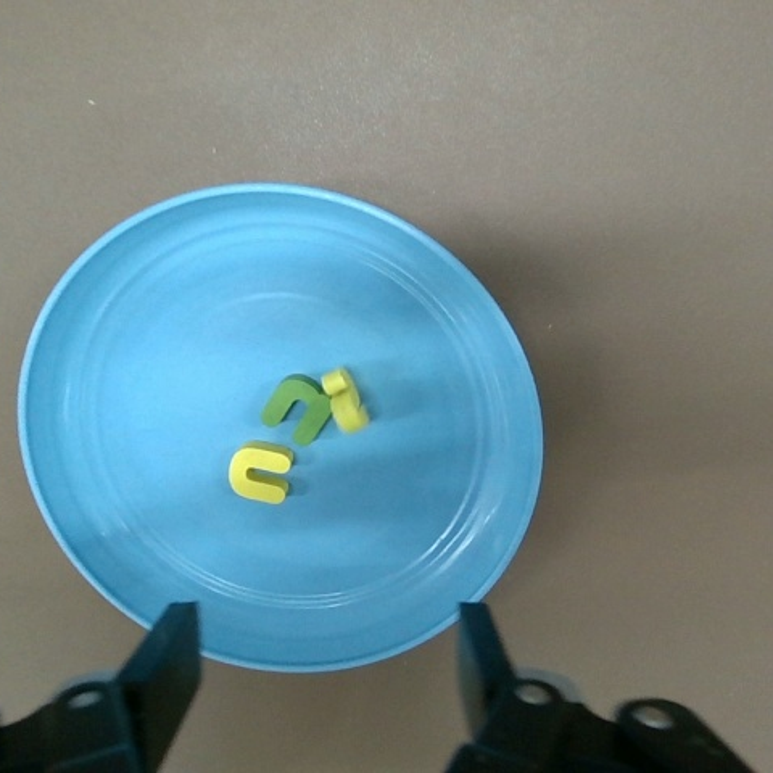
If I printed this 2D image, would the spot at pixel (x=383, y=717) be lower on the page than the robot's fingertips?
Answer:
yes
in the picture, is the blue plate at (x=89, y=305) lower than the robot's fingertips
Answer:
no
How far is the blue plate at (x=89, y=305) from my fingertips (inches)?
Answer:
5.7
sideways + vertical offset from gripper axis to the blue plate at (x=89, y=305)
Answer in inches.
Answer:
3.6 left / 3.5 up
